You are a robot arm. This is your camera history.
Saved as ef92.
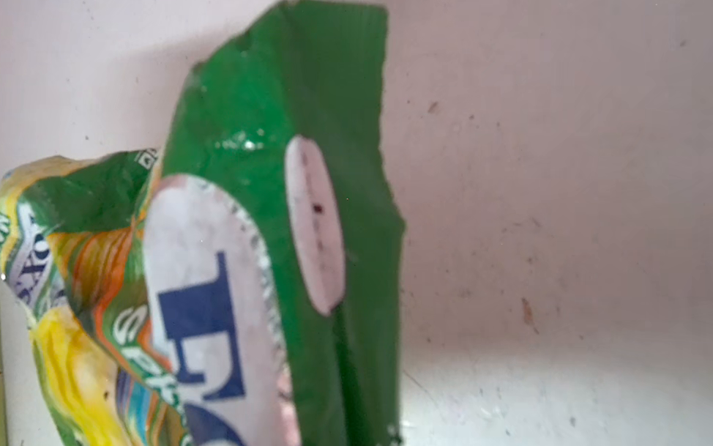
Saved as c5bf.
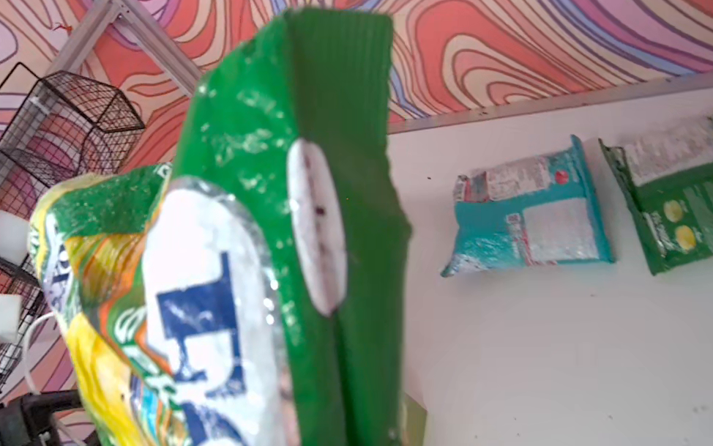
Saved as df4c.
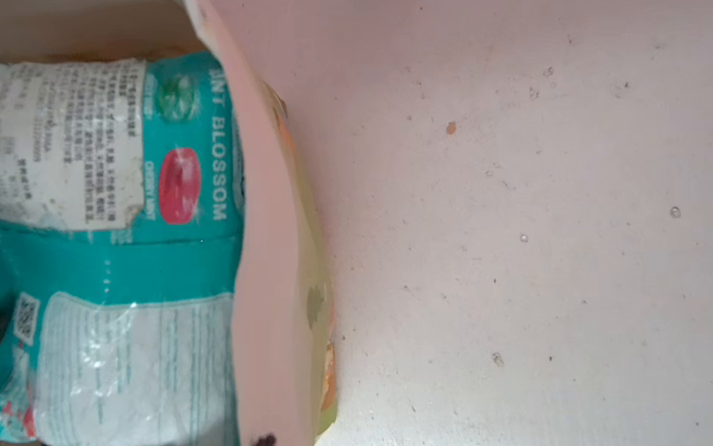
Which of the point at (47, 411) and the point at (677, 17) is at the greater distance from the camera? Between the point at (47, 411) and the point at (677, 17), the object deeper in the scene is the point at (677, 17).
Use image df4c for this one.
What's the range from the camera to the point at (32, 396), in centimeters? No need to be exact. Measured from the camera, the point at (32, 396) is 14 cm away.
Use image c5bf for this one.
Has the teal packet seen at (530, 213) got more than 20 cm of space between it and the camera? yes
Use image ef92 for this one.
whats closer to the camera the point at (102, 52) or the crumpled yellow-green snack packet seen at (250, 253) Looking at the point at (102, 52) and the crumpled yellow-green snack packet seen at (250, 253), what sits nearer the lens is the crumpled yellow-green snack packet seen at (250, 253).
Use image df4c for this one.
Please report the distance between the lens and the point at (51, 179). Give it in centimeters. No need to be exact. The z-distance from the camera to the point at (51, 179) is 13 cm.
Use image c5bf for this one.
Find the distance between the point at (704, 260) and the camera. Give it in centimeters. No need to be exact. Along the camera's viewing axis, the point at (704, 260) is 50 cm out.
